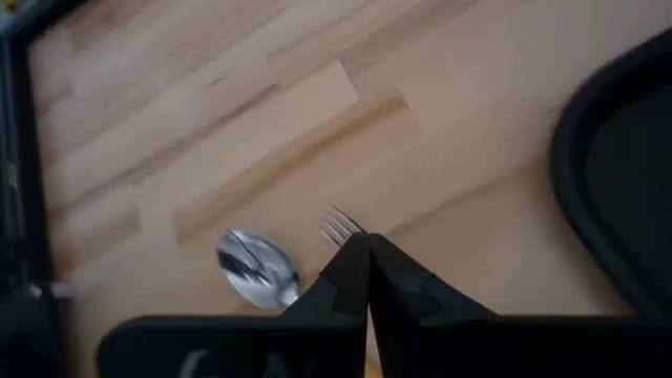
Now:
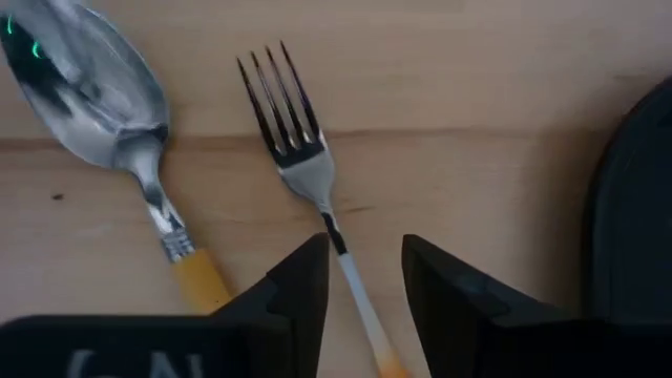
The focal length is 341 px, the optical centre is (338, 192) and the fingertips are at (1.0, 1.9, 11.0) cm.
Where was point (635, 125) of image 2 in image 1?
[563, 137]
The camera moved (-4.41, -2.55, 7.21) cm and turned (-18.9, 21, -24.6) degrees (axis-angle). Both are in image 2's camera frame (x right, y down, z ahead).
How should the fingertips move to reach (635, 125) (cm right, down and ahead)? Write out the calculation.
In image 1: (563, 137)
Lens distortion: small
Without the rotation = (563, 137) rotated by (18.9, -21, 24.6) degrees = (448, 101)
Shift in x = 448 - 635 = -187 px
Pixels from centre = 448 - 338 = 110 px
Depth = (focal length × move right - pixels from centre × move ahead) / shift = (341 × (-4.41) - 110 × 7.21) / (-187) = (-1503.81 - 793.1) / (-187) = -2296.91 / (-187) = 12.3 cm
Right of the camera ≈ 10.9 cm
Down from the camera ≈ -2.4 cm
From the fingertips = (right, down, depth) - fingertips = (10.9, -2.4, 12.3) - (1.0, 1.9, 11.0) = (9.9, -4.3, 1.3) cm
Between the fingers? no
